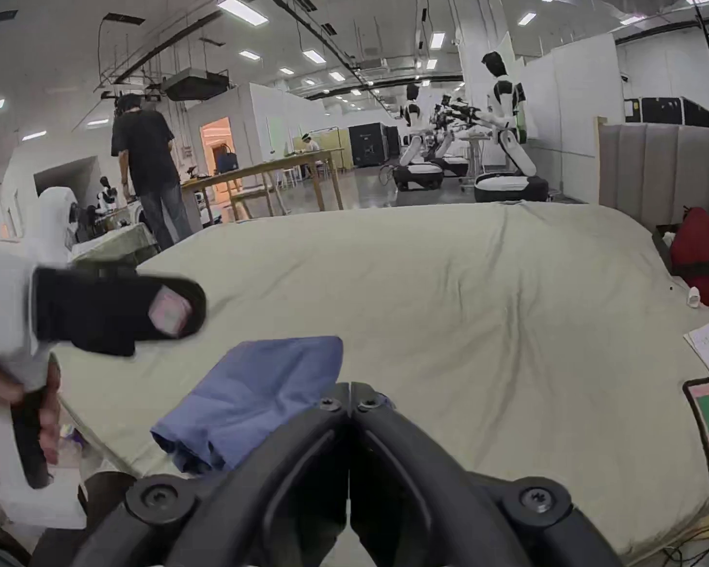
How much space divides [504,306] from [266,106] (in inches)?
319.93

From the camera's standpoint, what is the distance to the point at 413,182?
3621mm

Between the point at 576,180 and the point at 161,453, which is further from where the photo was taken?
the point at 576,180

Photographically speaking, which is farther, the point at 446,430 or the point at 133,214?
the point at 133,214

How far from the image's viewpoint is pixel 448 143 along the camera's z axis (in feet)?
14.104

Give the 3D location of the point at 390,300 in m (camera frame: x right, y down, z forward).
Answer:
(0.064, 0.031, 0.483)

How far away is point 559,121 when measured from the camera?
7.166ft

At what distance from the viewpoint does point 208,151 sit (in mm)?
6710

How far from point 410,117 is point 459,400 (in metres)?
3.818

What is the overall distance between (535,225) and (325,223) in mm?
750

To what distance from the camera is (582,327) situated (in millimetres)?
318

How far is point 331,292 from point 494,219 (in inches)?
24.33

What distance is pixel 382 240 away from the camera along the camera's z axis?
763 millimetres

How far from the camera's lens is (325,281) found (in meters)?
0.584

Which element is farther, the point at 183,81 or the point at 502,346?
the point at 183,81

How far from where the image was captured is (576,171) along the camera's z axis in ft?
7.130

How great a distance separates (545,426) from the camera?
8.50 inches

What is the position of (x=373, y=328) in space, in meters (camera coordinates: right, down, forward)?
(0.029, 0.069, 0.420)

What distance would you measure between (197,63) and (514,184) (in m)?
8.703

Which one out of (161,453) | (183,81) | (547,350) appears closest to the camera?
(161,453)

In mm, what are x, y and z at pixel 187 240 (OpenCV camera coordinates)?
(-861, -212, 1239)

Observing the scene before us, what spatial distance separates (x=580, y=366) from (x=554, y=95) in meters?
3.499

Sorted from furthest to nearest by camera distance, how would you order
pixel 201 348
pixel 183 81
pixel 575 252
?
pixel 183 81 → pixel 575 252 → pixel 201 348
